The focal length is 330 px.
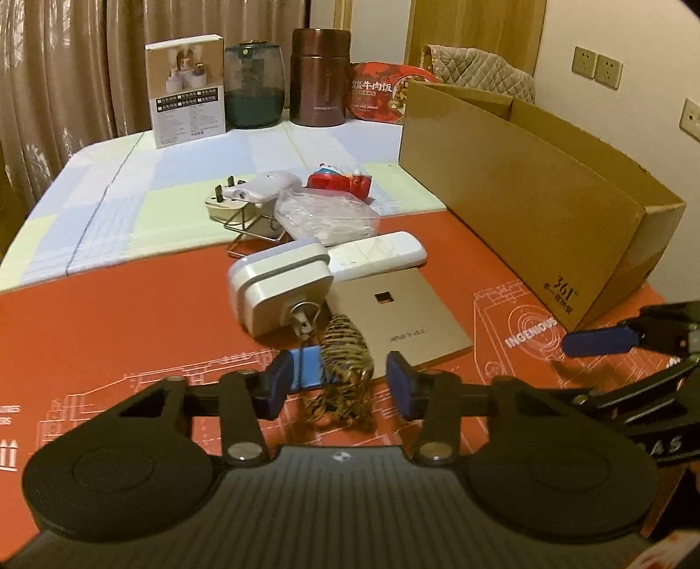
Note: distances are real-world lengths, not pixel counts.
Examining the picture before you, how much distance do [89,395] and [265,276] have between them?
15.2 centimetres

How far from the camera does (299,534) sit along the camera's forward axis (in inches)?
1.56

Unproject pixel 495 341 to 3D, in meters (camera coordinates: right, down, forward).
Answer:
(0.117, 0.049, 0.226)

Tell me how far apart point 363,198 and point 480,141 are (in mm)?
140

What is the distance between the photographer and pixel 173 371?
189mm

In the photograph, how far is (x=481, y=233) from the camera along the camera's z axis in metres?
0.324

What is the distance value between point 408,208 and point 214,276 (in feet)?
0.730

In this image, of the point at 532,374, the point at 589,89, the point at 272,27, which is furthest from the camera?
the point at 272,27

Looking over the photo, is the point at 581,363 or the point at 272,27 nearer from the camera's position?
the point at 581,363

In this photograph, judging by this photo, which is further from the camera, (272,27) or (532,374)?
(272,27)

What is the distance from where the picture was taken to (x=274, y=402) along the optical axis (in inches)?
3.97

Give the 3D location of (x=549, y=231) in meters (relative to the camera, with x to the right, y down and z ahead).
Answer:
(0.177, -0.039, 0.236)

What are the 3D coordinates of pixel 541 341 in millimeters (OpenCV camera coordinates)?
(163, 52, 227)

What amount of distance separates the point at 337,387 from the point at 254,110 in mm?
530

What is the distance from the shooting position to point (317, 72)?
1.640 ft

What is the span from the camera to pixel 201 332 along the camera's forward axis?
8.50 inches

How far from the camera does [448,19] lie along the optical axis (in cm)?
58.9

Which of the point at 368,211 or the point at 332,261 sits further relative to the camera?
the point at 368,211

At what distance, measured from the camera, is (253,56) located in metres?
0.454

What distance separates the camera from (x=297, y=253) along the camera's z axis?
190 millimetres

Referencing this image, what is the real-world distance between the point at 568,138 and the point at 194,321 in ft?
1.686

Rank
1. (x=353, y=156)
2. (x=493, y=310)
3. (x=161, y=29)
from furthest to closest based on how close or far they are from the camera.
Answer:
(x=161, y=29)
(x=353, y=156)
(x=493, y=310)

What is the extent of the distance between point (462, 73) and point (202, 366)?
827 millimetres
